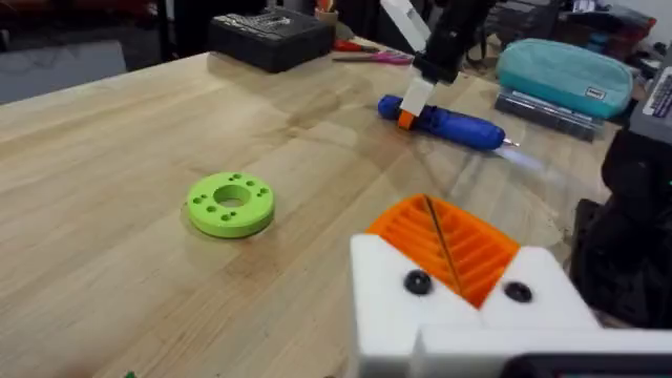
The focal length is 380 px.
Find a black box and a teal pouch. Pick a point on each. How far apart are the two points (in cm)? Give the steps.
Black box: at (271, 38), depth ≈ 69.8 cm
Teal pouch: at (563, 68), depth ≈ 72.2 cm
Difference in the image plane ≈ 55.0 cm
Depth difference = 72.2 - 69.8 = 2.4 cm
Distance = √(difference in the image plane² + depth difference²) = √(55.0² + 2.4²) = 55.1 cm
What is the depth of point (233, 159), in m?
0.48
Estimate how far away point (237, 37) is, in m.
0.72
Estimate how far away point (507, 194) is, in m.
0.53
